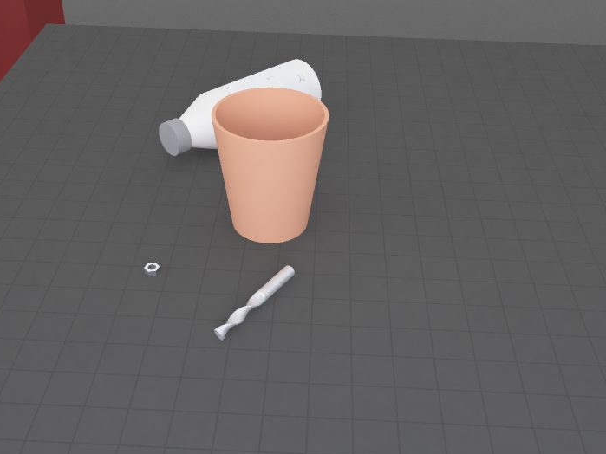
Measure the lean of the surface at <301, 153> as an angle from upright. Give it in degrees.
8
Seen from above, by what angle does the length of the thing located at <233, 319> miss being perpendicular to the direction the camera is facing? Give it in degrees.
56
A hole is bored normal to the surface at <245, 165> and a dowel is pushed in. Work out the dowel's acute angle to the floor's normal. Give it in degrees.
82
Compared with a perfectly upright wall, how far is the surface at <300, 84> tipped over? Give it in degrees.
39
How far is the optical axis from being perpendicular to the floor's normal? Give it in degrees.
36
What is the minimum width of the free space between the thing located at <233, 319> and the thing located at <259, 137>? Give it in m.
0.036
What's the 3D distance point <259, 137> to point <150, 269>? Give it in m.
0.137
